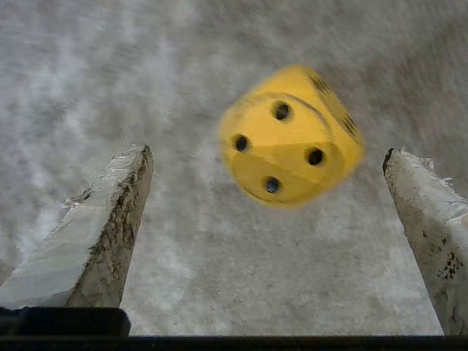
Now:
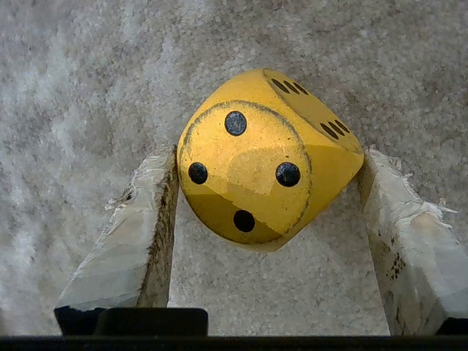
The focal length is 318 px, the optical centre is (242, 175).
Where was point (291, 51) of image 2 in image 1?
[263, 45]
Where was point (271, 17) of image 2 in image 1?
[246, 18]
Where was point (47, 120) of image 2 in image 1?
[61, 111]
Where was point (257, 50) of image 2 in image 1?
[236, 45]
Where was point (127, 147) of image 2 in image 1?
[134, 131]
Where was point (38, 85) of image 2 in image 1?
[50, 82]
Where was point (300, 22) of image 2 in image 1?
[269, 22]
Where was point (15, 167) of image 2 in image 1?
[34, 154]
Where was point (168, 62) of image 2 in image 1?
[163, 58]
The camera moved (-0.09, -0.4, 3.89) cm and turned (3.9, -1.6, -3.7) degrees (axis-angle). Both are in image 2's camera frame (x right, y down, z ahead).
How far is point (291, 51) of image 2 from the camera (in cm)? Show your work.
Same point in image 1: (263, 45)
Lens distortion: small
Without the rotation = (263, 45) rotated by (-3.9, 1.6, 3.7) degrees = (279, 71)
Disparity in y = 71 - 51 = 20 px
Pixels from centre = 71 - 175 = -104 px
Depth = (focal length * move down - pixels from centre * move ahead) / disparity = (318 * (-0.4) - (-104) * 3.89) / 20 = (-127.2 - (-404.56)) / 20 = 277.36 / 20 = 13.9 cm
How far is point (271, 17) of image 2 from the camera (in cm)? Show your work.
Same point in image 1: (246, 18)
Lens distortion: small
Without the rotation = (246, 18) rotated by (-3.9, 1.6, 3.7) degrees = (264, 45)
Disparity in y = 45 - 17 = 28 px
Pixels from centre = 45 - 175 = -130 px
Depth = (focal length * move down - pixels from centre * move ahead) / disparity = (318 * (-0.4) - (-130) * 3.89) / 28 = (-127.2 - (-505.7)) / 28 = 378.5 / 28 = 13.5 cm
